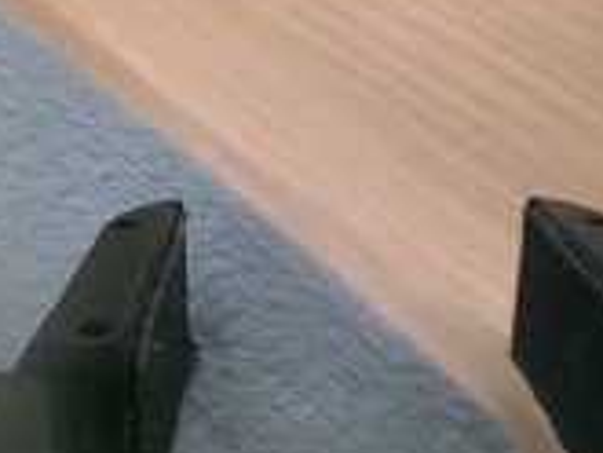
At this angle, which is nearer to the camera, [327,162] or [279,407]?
[279,407]

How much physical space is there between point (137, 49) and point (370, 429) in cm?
10.2

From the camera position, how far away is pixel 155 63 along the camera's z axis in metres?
0.17

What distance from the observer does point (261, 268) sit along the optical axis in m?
0.13

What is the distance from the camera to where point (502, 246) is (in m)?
0.14

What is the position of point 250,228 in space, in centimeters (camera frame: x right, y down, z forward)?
(-0.9, 0.0, 13.6)

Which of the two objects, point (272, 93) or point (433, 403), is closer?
point (433, 403)

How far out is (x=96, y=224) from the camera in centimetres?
13.7

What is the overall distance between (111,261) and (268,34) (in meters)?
0.09

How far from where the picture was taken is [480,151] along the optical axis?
14.7cm

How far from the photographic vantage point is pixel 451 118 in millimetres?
151

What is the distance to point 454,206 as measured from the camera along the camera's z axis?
142mm

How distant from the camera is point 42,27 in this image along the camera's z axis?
177 mm

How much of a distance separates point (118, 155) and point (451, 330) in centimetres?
6.8

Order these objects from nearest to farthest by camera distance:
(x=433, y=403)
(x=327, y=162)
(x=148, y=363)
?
(x=148, y=363) → (x=433, y=403) → (x=327, y=162)

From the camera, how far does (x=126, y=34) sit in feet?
0.56

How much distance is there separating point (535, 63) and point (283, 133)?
0.05 meters

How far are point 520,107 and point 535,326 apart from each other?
2.59 inches

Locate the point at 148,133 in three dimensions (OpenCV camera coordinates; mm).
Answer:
(-30, -18, 152)

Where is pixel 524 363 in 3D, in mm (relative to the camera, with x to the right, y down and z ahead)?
(27, 17, 99)

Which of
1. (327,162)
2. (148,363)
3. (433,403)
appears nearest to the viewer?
(148,363)
